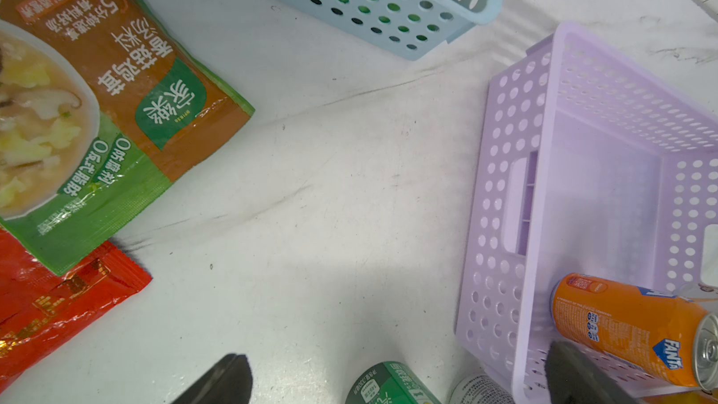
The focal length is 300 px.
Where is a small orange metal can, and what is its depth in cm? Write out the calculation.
Pixel: (648, 327)
Edges: (626, 361), (655, 290)
Apparent size = √((655 - 626)² + (361 - 290)²) = 77 px
True size ≈ 5.9 cm
Distance = focal length · true size / apparent size = 300 · 5.9 / 77 = 23.0 cm
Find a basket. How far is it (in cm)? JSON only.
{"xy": [613, 168], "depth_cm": 36.0}
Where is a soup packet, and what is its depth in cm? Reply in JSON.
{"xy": [84, 111], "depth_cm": 15.4}
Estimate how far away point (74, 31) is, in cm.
15.2
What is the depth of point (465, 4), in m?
0.202
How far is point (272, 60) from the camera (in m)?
0.208
